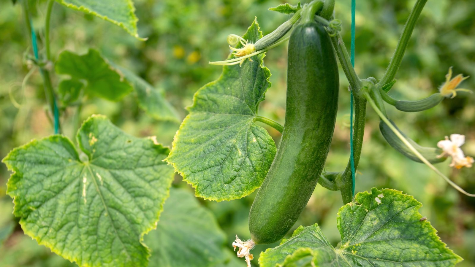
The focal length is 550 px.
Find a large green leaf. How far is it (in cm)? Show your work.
Position in the image: (226, 132)
Edges: (209, 199), (255, 19)
Size in the image = √((255 − 209)² + (199 − 19)²) = 186 px
Real size ≈ 14.8 cm
Depth = focal length × real size / size in the image = 550 × 14.8 / 186 = 43.8 cm
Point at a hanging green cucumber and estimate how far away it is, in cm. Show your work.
Position in the image: (298, 134)
Edges: (272, 242), (323, 27)
Size in the image = √((323 − 272)² + (242 − 27)²) = 221 px
Real size ≈ 15.3 cm
Depth = focal length × real size / size in the image = 550 × 15.3 / 221 = 38.1 cm
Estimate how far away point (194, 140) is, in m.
0.45
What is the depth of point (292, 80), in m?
0.38
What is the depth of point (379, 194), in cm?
40.0
